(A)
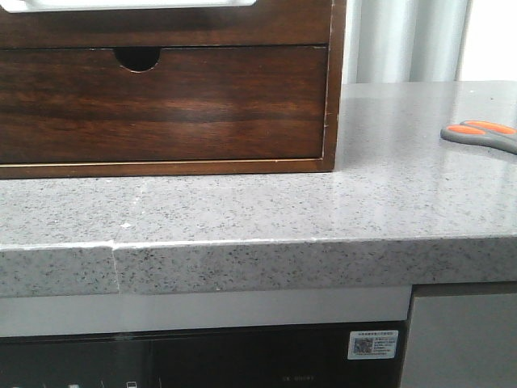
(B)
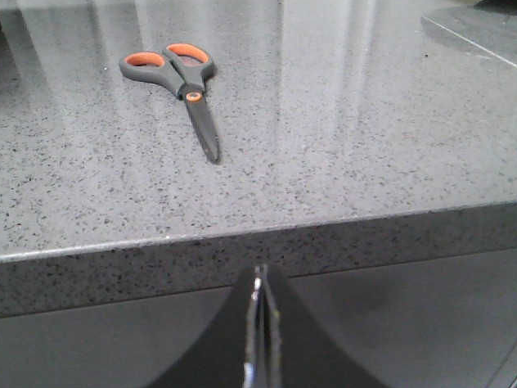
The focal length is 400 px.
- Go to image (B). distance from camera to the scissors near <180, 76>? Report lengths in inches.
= 13.2
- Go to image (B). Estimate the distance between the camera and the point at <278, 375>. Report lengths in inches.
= 2.6
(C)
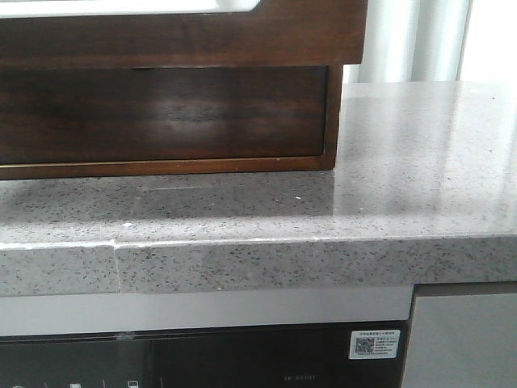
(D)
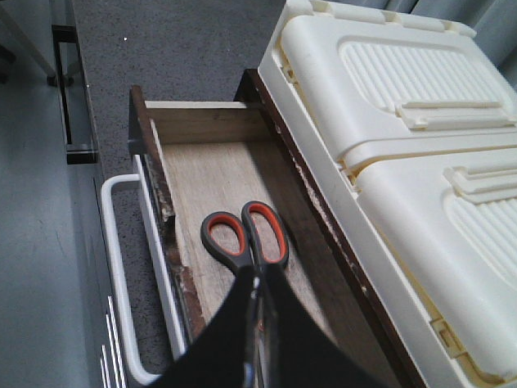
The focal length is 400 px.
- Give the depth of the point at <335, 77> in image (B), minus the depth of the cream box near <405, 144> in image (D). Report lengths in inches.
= 2.3
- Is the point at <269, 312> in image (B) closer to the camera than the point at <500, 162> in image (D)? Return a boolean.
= true
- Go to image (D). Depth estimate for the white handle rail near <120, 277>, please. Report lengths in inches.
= 10.7
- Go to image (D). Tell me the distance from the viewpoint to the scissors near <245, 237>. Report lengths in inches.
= 13.7
